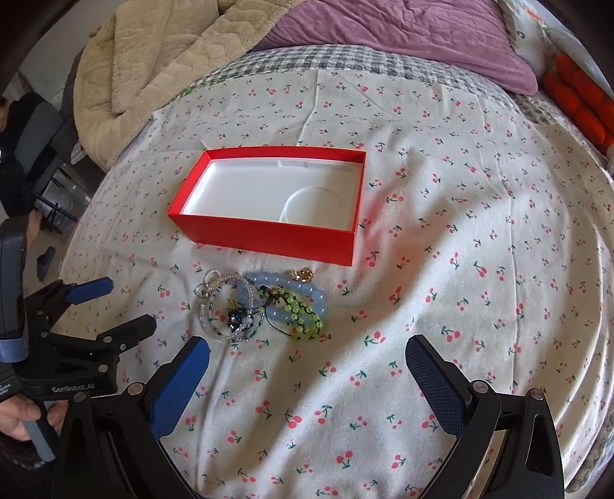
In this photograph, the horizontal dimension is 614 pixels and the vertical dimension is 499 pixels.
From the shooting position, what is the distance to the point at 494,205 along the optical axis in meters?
0.199

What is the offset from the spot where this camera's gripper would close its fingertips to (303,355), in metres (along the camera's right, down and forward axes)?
(-0.005, 0.036, 0.062)

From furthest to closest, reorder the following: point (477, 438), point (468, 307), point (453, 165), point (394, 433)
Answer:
point (453, 165), point (468, 307), point (394, 433), point (477, 438)

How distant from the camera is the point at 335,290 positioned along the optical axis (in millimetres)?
207

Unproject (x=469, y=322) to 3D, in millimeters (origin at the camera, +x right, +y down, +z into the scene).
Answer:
(146, 47, 174)

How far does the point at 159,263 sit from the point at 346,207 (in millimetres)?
212

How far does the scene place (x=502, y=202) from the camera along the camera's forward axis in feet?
0.657

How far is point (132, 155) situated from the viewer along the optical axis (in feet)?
1.252

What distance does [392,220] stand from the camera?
22.1 cm

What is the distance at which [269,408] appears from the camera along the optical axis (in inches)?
6.78

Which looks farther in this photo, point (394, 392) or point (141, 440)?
point (394, 392)

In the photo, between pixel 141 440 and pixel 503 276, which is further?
pixel 503 276

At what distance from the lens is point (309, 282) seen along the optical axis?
0.701 feet

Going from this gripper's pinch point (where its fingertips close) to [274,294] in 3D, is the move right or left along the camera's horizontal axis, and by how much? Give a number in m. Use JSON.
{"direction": "left", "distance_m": 0.032}

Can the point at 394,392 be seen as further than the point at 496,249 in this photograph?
No

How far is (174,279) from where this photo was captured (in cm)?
23.1

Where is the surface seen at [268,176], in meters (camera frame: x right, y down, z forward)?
(-0.040, -0.094, 0.222)

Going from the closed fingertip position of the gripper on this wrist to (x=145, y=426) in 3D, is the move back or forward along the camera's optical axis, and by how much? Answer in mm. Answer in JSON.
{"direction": "back", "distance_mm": 83}

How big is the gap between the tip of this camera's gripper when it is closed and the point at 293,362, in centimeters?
7.4

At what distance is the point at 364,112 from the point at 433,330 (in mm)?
316

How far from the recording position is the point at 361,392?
0.167 m

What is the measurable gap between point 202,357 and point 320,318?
120mm

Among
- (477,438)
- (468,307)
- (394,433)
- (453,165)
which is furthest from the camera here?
(453,165)

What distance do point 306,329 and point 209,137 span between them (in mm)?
320

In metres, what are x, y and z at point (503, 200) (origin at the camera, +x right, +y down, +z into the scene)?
(0.233, -0.083, 0.201)

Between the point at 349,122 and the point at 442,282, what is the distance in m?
0.244

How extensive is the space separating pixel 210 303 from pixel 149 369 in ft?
0.345
